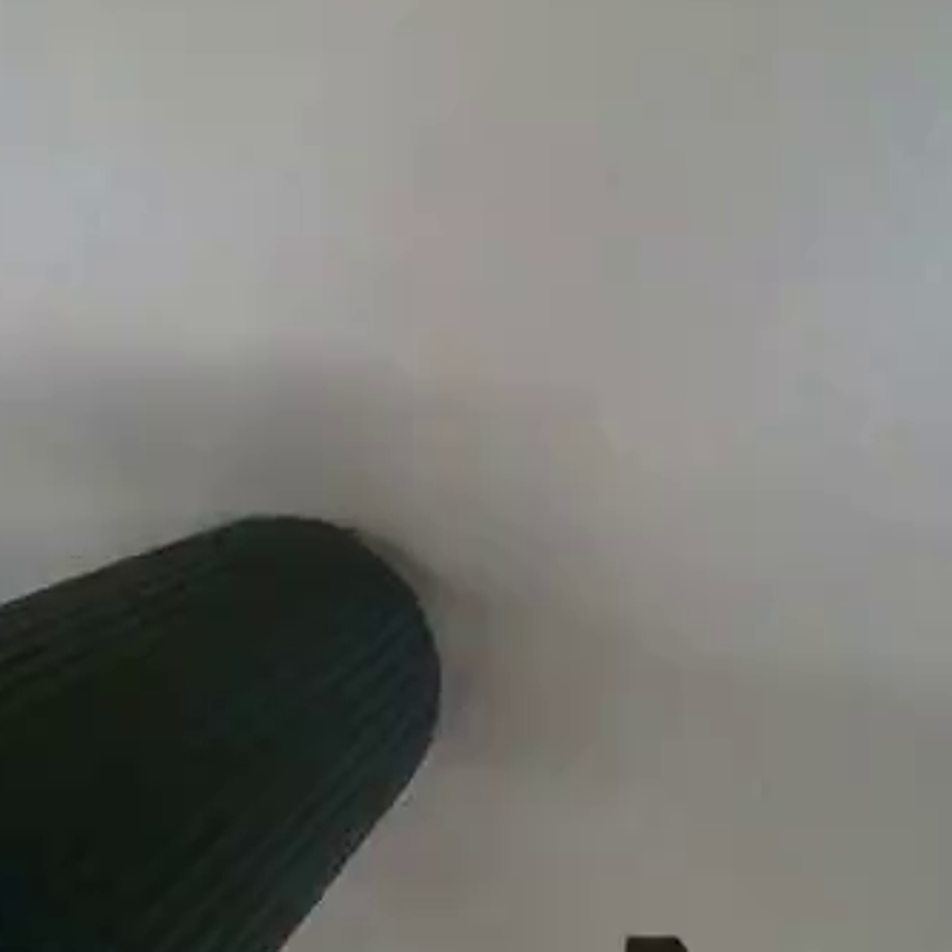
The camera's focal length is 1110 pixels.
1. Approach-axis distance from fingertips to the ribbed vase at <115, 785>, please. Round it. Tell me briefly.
The ribbed vase at <115, 785>: 2 cm.
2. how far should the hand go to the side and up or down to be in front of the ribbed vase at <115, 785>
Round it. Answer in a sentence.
Move 3 cm to the left and 2 cm up to align with the ribbed vase at <115, 785>.
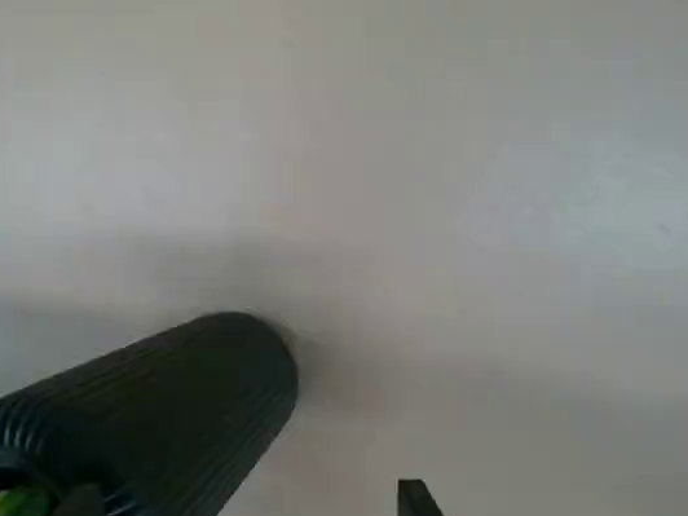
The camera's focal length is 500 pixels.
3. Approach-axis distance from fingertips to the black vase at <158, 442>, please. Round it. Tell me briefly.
The black vase at <158, 442>: 3 cm.
